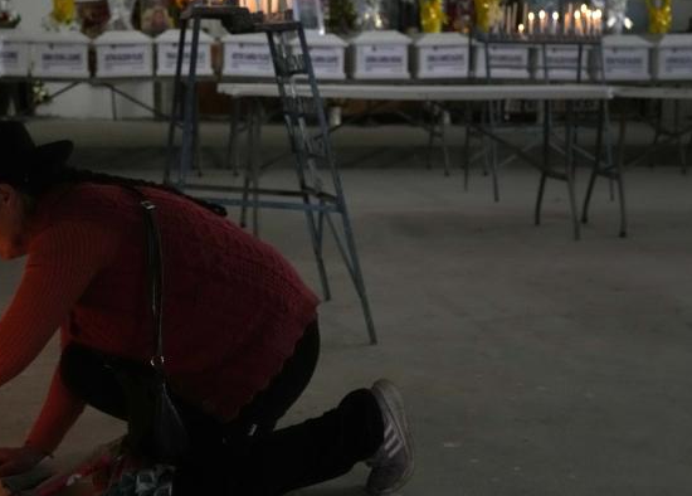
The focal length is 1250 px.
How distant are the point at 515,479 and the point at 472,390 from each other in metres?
0.73

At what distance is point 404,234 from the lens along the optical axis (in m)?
6.46

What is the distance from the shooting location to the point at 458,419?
3.37 meters

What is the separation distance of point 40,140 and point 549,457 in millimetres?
8736

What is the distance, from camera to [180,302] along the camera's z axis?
257 centimetres

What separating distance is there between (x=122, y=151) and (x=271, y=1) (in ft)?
19.1

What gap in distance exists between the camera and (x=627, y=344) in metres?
4.27

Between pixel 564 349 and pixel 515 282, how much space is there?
3.59 feet

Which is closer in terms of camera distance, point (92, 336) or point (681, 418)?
point (92, 336)

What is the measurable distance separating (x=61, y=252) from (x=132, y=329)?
245mm

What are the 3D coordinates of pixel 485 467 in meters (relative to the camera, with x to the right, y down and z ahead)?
(0.33, 0.52, 3.01)

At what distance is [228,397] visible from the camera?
265cm

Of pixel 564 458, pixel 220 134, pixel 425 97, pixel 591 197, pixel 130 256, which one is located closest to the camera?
pixel 130 256

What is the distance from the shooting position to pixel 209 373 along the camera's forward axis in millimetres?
2646

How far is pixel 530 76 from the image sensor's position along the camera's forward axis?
8.93m

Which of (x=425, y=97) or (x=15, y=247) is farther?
(x=425, y=97)

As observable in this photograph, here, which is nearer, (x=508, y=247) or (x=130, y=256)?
(x=130, y=256)

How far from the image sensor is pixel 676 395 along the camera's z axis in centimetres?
366

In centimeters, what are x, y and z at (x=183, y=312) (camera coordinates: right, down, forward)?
(-34, 13, 258)

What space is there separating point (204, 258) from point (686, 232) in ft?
15.1

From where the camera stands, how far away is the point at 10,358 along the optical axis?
2.45m

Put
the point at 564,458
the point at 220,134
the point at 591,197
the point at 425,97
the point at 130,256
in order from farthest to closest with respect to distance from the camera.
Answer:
1. the point at 220,134
2. the point at 591,197
3. the point at 425,97
4. the point at 564,458
5. the point at 130,256

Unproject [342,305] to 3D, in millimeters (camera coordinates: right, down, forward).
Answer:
(-13, 217, 4774)
